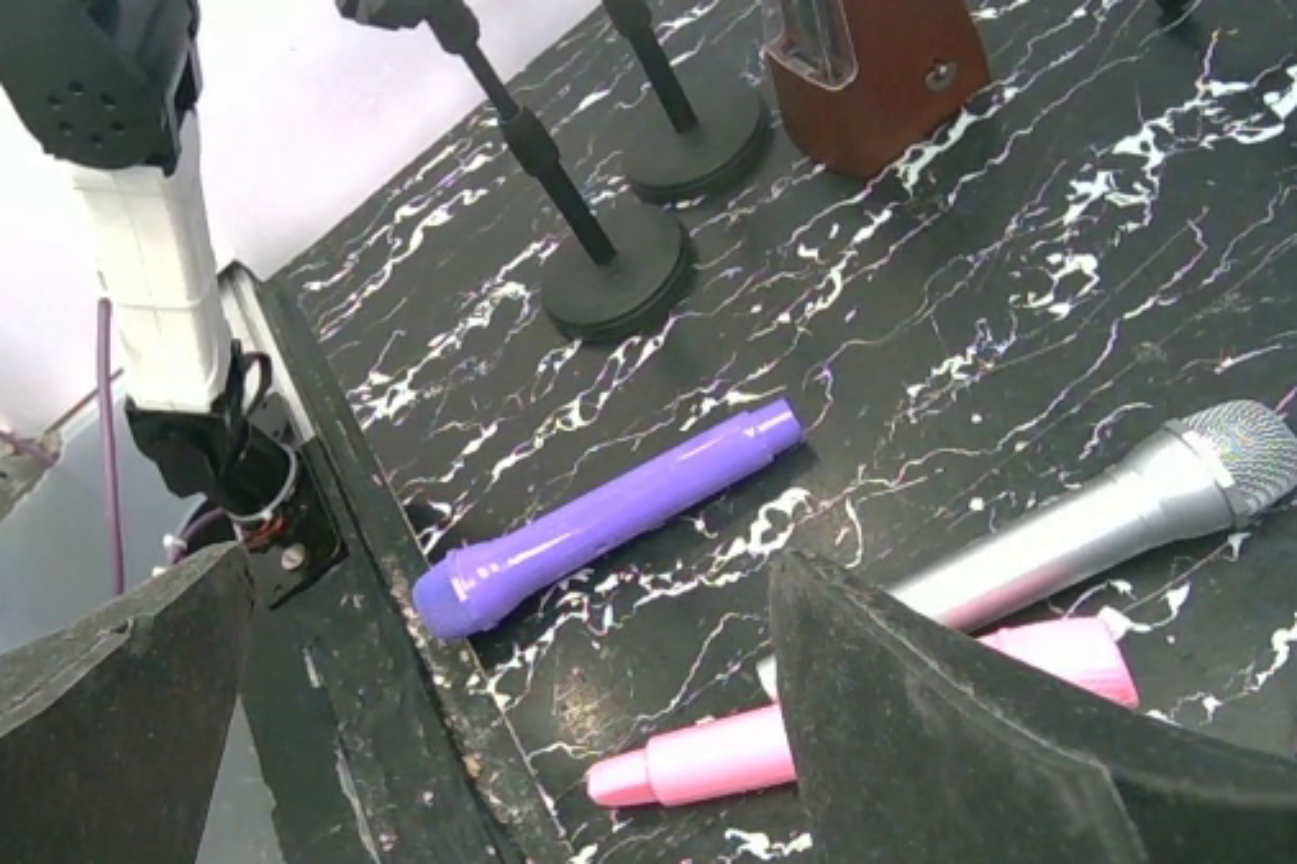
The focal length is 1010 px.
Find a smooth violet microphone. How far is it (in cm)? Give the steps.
Position in the image: (472, 588)
Edge pixels: (420, 615), (799, 425)
Size in pixels = sqrt((799 - 420)^2 + (615 - 425)^2) = 424 px
Actual size ≈ 23.0 cm
Distance = focal length * actual size / size in pixels = 1010 * 23.0 / 424 = 54.8 cm
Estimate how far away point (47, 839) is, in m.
0.08
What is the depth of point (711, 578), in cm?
52.9
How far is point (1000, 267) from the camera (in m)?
0.54
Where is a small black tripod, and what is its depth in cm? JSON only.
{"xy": [613, 280], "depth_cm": 66.8}
